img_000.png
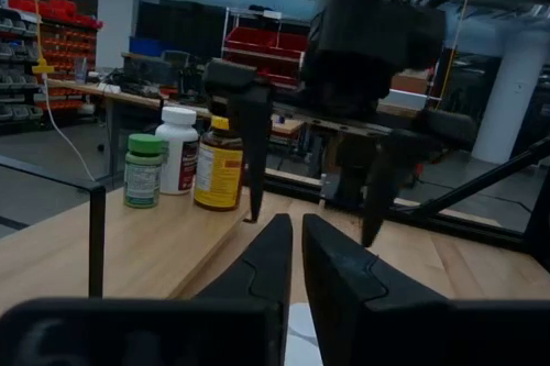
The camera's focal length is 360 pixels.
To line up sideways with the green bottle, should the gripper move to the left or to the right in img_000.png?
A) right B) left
B
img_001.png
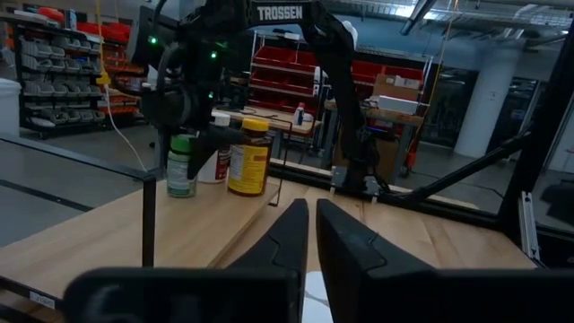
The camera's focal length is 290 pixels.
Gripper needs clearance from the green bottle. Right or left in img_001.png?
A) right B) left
A
